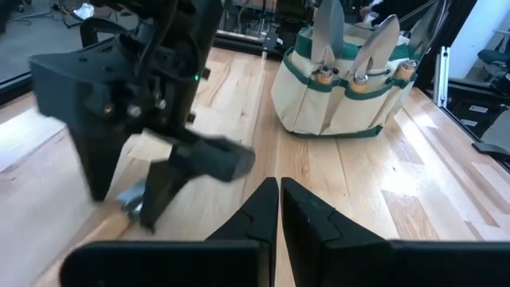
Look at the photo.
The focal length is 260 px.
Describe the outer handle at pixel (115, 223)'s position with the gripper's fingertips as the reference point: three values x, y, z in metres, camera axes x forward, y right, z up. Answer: (0.120, -0.136, -0.050)
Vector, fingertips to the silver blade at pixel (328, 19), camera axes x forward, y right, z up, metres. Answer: (0.171, 0.068, 0.157)
